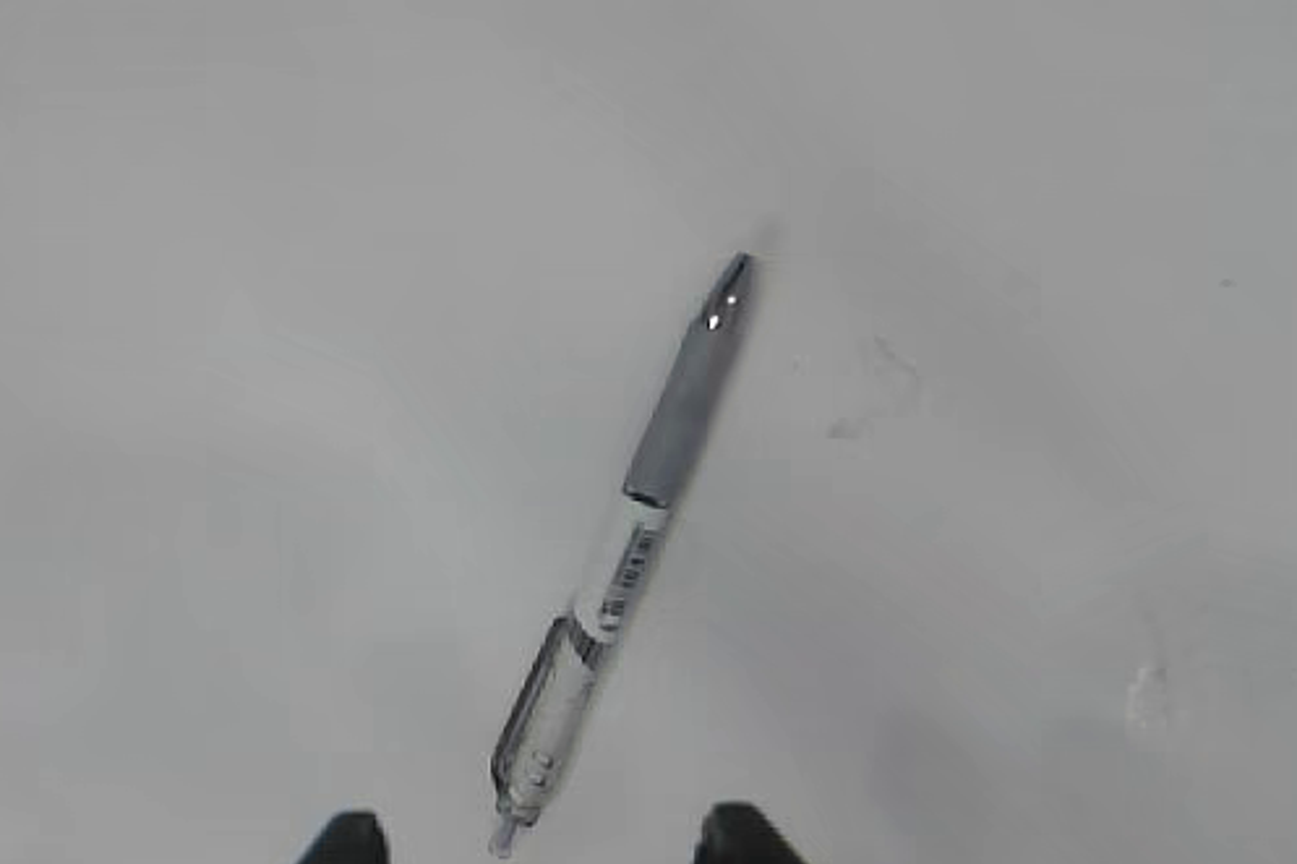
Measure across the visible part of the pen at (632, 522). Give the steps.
Actual size ≈ 15.7 cm
Opposite edges: (491, 851), (748, 254)
Apparent size = sqrt((748 - 491)^2 + (851 - 254)^2) = 650 px
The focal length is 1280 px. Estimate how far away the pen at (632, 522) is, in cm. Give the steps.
Depth = focal length * actual size / apparent size = 1280 * 15.7 / 650 = 30.9 cm
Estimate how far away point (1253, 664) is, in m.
0.271
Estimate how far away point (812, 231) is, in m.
0.273
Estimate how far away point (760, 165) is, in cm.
27.3
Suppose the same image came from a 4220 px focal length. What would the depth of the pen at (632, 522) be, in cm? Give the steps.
Depth = focal length * actual size / apparent size = 4220 * 15.7 / 650 = 101.9 cm
